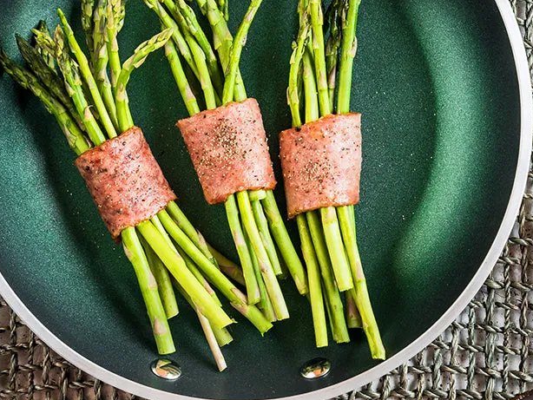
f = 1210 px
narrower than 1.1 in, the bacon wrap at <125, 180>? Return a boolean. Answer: False
